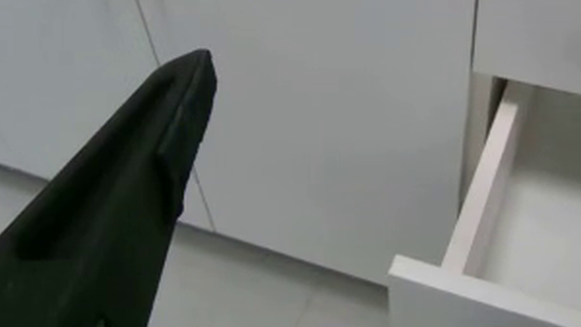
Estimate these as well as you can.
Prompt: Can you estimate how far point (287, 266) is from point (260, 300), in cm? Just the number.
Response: 6.9

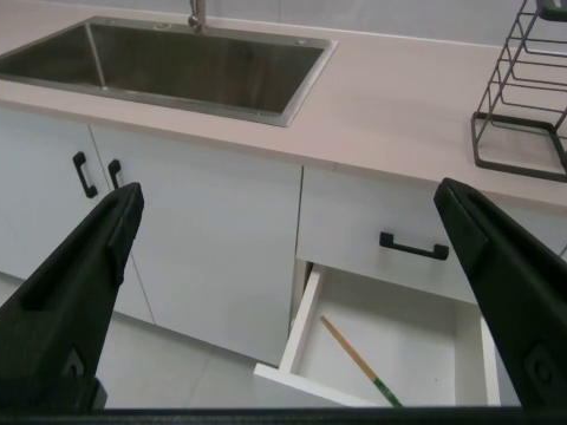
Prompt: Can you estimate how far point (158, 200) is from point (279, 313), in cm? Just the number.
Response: 34.5

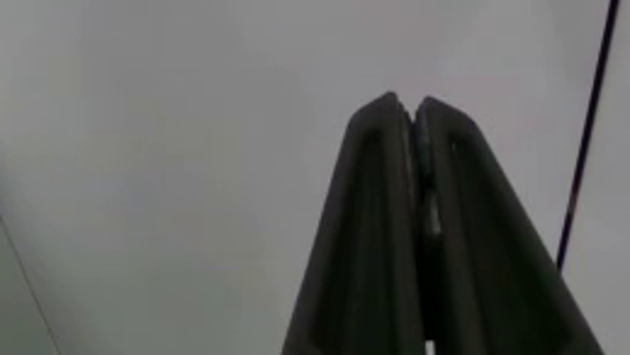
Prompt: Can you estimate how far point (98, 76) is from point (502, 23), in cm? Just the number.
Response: 23.6

